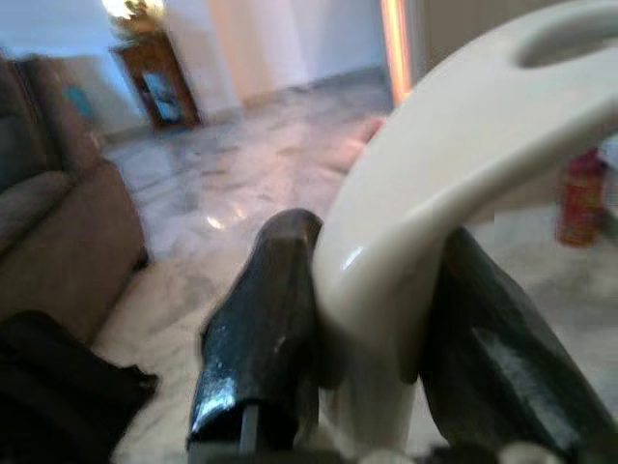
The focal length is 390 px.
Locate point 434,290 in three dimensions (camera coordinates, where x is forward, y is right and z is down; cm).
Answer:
(6.4, 2.0, 1.0)

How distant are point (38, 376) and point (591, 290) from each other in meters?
1.36

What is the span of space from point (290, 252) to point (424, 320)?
0.082ft

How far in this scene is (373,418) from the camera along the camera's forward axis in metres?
0.08

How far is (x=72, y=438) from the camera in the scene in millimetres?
910

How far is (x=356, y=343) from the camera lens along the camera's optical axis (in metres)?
0.06

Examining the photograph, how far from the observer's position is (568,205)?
3.472 ft

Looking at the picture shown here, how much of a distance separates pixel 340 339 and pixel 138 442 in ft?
3.78

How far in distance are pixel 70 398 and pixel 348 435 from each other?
1.10 metres

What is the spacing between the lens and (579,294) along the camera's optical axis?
98.7 centimetres

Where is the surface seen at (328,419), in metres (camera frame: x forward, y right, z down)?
(0.079, 0.004, 0.039)

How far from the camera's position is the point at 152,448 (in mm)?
962

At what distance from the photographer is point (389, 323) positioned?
6.0 centimetres

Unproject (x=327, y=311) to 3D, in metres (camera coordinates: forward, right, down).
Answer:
(0.061, 0.003, 0.013)

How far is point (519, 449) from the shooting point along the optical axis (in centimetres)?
6.2

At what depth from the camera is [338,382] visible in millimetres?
70
